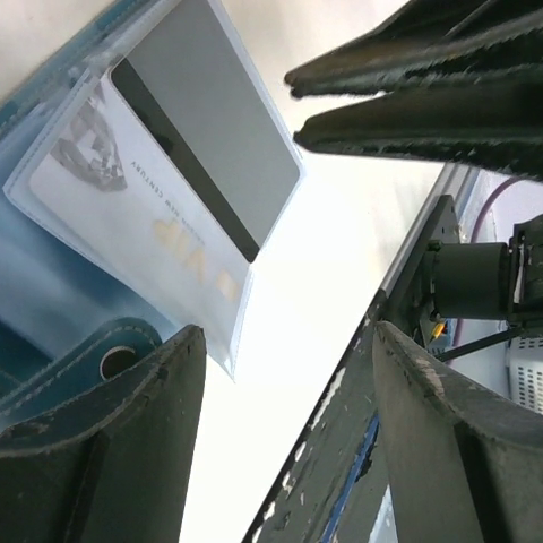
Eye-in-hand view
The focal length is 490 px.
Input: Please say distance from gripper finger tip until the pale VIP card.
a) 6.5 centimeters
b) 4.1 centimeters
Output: a) 6.5 centimeters
